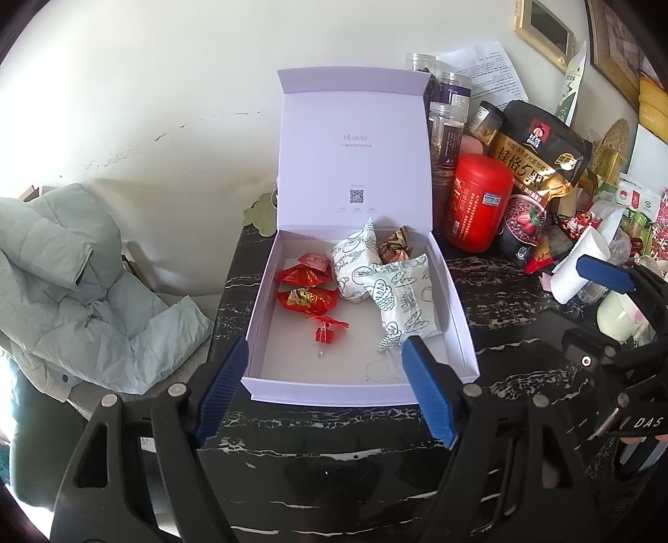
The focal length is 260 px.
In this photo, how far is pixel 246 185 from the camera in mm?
543

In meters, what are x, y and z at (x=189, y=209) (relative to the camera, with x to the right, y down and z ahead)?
(-0.344, -0.147, 0.572)

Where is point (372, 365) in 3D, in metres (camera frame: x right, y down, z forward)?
(0.051, 0.107, 0.264)

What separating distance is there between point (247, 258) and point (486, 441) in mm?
402

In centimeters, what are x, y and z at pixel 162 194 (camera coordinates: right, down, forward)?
(-41.3, -18.6, 53.3)

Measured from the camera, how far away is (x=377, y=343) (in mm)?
284

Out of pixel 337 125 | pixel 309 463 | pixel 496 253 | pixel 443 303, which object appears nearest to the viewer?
pixel 309 463

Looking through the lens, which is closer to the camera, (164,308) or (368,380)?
(368,380)

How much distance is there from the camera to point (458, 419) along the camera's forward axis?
0.202 feet

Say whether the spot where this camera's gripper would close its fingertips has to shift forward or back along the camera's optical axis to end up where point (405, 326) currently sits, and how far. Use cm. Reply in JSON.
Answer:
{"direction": "forward", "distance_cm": 12.1}

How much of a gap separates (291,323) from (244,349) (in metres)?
0.206

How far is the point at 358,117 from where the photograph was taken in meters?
0.337

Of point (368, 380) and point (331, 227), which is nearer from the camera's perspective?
point (368, 380)

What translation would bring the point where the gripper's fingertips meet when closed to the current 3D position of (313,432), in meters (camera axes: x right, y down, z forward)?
(-0.012, 0.129, 0.086)

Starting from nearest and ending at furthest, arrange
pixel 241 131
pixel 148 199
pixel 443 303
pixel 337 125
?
1. pixel 443 303
2. pixel 337 125
3. pixel 241 131
4. pixel 148 199

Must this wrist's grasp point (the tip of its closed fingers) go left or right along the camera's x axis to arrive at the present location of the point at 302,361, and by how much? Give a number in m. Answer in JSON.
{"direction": "left", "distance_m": 0.026}

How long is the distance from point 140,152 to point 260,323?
1.748 ft

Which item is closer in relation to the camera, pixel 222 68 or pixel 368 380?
pixel 368 380

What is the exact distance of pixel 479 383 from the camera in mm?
238

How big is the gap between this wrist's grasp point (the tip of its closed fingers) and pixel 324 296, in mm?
184

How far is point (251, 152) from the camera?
0.490 meters

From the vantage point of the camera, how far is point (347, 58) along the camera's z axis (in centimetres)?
36.1

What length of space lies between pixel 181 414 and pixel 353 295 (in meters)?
0.265

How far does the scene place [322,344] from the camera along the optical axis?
0.288m

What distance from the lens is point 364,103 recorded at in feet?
1.097

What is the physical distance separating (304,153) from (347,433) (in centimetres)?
35.9

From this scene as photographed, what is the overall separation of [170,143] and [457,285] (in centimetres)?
63.7
